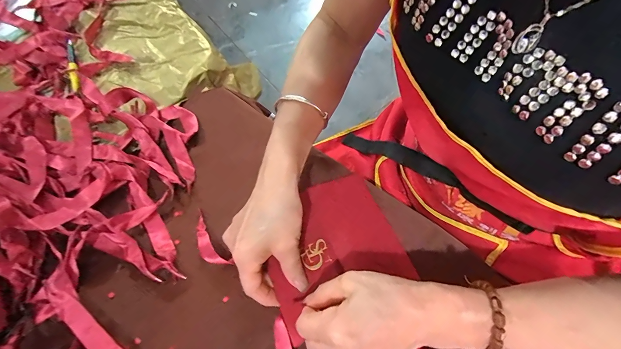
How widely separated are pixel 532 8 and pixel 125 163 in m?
0.418

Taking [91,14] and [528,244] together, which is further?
[91,14]

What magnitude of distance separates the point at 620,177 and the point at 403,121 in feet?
1.131

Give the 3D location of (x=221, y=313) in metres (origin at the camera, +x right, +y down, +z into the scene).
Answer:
(-0.090, 0.142, 0.313)

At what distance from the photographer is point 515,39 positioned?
167 millimetres

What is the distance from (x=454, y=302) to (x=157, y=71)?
0.472 m

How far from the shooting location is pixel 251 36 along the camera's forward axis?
123.1 centimetres

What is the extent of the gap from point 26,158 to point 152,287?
0.227 meters

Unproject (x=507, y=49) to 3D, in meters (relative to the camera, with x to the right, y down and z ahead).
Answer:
(0.110, -0.070, 0.173)

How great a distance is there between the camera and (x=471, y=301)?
8.98 inches

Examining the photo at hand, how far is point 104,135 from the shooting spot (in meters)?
0.410

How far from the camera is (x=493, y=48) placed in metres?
0.178

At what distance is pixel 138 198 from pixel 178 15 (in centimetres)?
30.8

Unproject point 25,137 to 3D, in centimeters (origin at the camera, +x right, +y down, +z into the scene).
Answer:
(-36.0, -4.7, 38.9)

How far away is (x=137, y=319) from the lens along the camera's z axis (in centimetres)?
31.8

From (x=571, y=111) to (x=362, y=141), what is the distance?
38.2 cm

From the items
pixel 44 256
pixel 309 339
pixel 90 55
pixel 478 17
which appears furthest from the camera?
pixel 90 55

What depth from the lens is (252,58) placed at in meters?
1.181

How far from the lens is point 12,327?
0.316m

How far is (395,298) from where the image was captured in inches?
9.14

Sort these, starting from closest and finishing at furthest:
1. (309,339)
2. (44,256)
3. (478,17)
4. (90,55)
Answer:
(478,17), (309,339), (44,256), (90,55)

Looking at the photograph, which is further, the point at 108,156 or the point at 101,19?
the point at 101,19

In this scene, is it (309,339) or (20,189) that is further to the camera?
(20,189)
